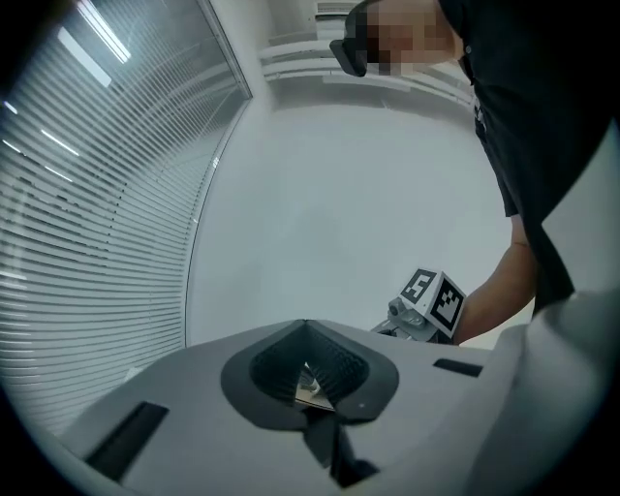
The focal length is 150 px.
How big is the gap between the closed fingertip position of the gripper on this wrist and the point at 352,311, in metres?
0.719

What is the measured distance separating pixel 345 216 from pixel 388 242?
29.7cm

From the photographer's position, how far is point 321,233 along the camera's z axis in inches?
32.60

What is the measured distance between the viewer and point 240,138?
2.601 ft

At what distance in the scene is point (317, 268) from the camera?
789mm

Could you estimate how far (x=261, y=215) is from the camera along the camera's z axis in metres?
0.882

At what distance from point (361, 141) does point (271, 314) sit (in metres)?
1.339

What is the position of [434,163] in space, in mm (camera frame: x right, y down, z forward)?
(990, -668, 855)

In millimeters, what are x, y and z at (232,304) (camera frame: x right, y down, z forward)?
(-446, 331, 752)

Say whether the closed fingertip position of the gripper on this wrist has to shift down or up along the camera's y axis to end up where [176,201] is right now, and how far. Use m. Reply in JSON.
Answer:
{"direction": "up", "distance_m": 0.242}

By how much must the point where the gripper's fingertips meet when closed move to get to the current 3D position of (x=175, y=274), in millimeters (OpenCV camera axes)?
(-568, 62, 371)

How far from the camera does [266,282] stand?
2.608 ft

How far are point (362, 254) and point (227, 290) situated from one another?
2.594ft

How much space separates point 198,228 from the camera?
0.584 metres

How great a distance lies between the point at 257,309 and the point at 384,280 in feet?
2.378

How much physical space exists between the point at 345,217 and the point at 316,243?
23.3 centimetres

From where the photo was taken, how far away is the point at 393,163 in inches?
34.71

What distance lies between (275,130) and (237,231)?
3.090ft

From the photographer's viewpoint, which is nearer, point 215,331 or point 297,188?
point 215,331

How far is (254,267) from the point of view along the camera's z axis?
0.816m

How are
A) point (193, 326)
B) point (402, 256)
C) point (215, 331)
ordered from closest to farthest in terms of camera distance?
point (193, 326) < point (215, 331) < point (402, 256)

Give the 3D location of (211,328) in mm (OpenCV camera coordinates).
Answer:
(-504, 422, 613)

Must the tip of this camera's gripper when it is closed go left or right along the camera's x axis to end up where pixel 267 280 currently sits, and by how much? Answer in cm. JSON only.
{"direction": "left", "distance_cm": 24.4}

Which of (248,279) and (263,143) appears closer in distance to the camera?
(248,279)

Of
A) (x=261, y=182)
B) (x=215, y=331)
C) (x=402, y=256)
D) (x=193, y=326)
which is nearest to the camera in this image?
(x=193, y=326)

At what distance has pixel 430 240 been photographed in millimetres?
763

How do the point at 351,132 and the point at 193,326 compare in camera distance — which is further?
the point at 351,132
